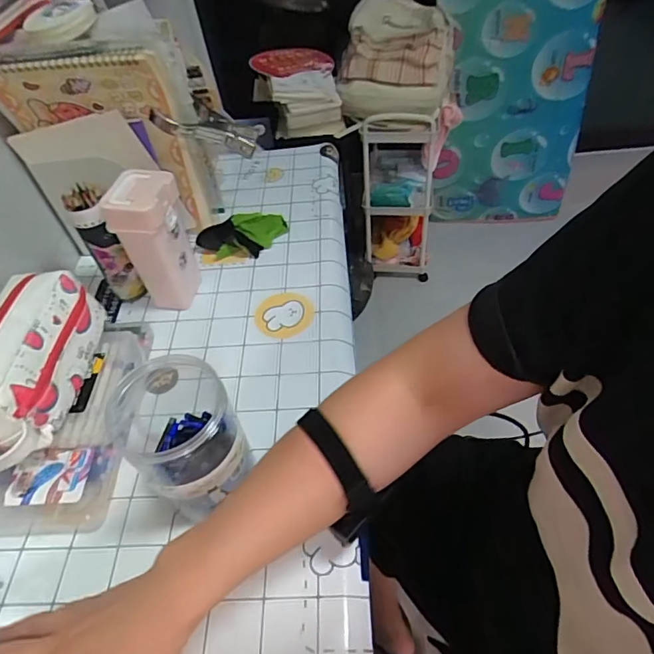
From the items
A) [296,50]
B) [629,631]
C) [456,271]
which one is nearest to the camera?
[629,631]

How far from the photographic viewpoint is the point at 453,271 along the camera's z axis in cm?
191.7

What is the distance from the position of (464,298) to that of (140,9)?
1.62 metres

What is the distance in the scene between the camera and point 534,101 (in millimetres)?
1690

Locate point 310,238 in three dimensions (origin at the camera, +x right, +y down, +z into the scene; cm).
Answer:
(-2.6, -13.9, 77.7)

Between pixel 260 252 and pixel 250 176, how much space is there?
0.23 meters

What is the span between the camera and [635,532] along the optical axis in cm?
27.1

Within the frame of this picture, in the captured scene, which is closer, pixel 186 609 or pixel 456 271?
pixel 186 609

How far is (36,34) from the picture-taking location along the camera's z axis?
0.58 meters

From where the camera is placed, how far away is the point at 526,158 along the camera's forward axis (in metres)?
1.82

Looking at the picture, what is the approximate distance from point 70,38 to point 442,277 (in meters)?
1.53

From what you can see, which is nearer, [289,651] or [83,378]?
[289,651]

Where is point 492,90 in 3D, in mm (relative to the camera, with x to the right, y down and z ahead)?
(552, -786, 1644)

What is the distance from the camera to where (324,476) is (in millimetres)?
379

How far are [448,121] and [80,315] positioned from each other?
1325 mm

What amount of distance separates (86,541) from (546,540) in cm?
42.6

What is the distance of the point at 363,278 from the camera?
95.8 cm

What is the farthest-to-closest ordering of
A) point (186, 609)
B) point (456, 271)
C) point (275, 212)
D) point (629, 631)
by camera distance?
point (456, 271) > point (275, 212) > point (186, 609) > point (629, 631)

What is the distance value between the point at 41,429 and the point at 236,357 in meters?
0.23

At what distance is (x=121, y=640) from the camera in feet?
1.09

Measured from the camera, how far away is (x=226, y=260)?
0.76m

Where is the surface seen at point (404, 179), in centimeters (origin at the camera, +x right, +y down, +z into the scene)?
(25.8, -49.3, 164.6)

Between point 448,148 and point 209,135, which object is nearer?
point 209,135
